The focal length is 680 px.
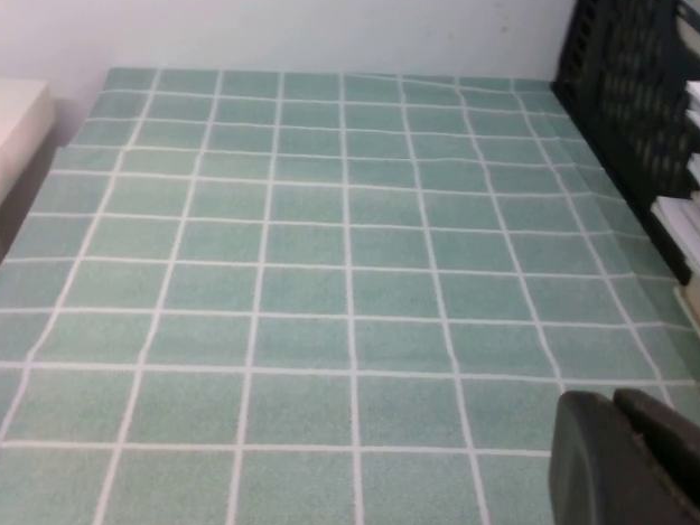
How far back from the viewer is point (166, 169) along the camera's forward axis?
0.44 metres

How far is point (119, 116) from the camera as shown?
49.2 cm

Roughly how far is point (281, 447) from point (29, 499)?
97 millimetres

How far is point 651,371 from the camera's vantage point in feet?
1.08

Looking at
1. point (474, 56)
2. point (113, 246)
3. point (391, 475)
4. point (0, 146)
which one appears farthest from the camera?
point (474, 56)

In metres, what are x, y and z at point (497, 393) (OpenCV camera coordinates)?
(0.068, 0.060, 0.314)

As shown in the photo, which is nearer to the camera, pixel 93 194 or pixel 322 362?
pixel 322 362

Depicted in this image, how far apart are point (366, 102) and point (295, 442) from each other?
32.3 cm

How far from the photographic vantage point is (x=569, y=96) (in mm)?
553

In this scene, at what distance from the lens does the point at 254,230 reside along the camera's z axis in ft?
1.31

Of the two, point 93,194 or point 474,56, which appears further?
point 474,56

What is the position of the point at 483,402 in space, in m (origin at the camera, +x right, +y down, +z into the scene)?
(0.061, 0.064, 0.310)

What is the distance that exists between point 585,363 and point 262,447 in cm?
16.1

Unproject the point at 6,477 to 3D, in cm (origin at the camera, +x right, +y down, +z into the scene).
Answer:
(-13.4, 8.4, 26.7)

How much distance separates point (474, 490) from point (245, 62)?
1.338ft

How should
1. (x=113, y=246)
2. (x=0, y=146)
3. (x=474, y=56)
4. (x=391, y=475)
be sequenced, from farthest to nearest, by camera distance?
1. (x=474, y=56)
2. (x=0, y=146)
3. (x=113, y=246)
4. (x=391, y=475)

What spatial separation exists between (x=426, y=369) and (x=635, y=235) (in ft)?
0.60

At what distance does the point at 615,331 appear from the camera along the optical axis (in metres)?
0.35

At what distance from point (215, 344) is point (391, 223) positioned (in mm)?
140

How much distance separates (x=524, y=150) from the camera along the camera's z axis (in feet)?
1.62

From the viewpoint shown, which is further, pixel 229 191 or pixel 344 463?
pixel 229 191

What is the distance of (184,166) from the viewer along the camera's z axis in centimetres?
44.9

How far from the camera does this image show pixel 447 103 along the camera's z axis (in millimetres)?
545
